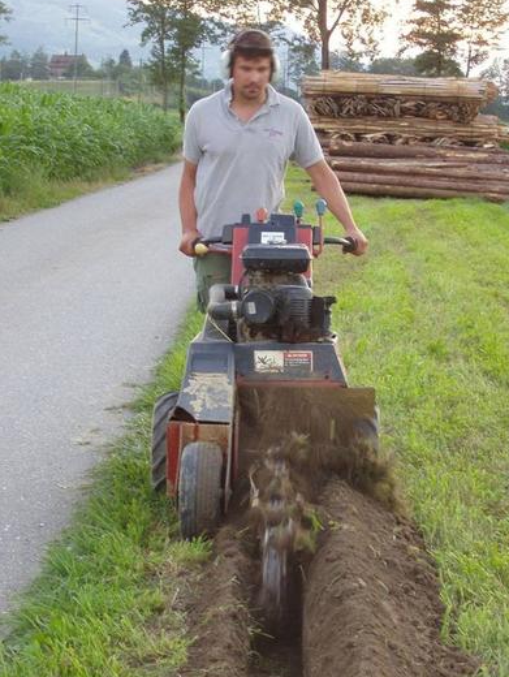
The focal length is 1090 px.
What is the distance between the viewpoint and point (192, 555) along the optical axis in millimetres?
4335

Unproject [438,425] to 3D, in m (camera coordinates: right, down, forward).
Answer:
(1.04, 0.49, 6.15)

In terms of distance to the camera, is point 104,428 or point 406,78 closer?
point 104,428

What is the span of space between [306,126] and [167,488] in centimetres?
193

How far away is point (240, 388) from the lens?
470cm

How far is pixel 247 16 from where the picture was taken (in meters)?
33.8

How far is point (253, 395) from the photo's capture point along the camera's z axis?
4.70 m

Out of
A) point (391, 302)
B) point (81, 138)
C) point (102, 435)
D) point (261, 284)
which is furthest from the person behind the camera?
point (81, 138)

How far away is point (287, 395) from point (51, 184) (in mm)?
14233

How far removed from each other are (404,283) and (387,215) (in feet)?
20.5

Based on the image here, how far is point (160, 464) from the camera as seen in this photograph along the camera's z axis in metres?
5.01

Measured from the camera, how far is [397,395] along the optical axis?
6.66m

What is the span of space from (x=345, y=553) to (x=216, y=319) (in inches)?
51.8

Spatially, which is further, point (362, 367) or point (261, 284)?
point (362, 367)

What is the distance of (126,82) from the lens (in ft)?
183

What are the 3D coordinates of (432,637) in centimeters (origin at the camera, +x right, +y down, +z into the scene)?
(62, 104, 377)

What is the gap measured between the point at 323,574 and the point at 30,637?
3.48 ft

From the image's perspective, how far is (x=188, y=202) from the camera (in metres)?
5.56

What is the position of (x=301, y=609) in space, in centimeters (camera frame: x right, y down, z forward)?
(18, 102, 408)

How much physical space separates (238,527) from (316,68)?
40938 mm

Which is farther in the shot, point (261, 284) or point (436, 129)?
point (436, 129)

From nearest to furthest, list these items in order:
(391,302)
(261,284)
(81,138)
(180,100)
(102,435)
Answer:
(261,284), (102,435), (391,302), (81,138), (180,100)

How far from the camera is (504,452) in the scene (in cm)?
582
